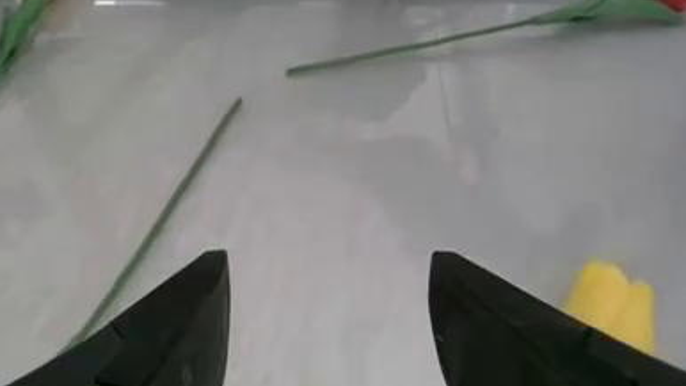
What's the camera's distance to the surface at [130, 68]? 40 cm
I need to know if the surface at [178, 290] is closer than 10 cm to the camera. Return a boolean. True
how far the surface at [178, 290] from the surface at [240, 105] 31 cm
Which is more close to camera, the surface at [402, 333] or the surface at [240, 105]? The surface at [402, 333]
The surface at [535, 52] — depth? 42 cm
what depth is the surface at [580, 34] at 43 cm
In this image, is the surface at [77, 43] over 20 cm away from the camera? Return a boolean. True
